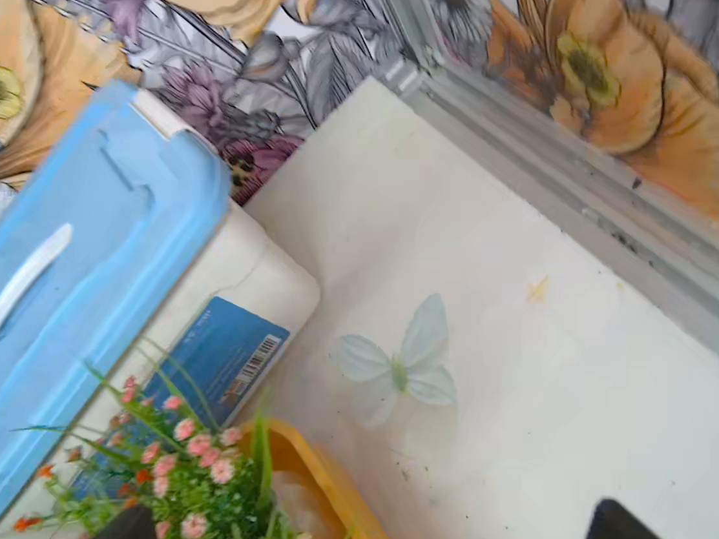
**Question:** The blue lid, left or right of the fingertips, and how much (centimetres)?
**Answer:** Best guess: 17.1 cm to the left.

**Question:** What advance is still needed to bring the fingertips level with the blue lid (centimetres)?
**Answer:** Around 21.7 cm forward.

